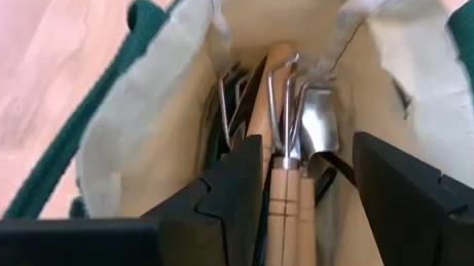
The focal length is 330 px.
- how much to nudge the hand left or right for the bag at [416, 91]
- 4 centimetres right
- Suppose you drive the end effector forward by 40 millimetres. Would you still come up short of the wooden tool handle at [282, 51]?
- yes
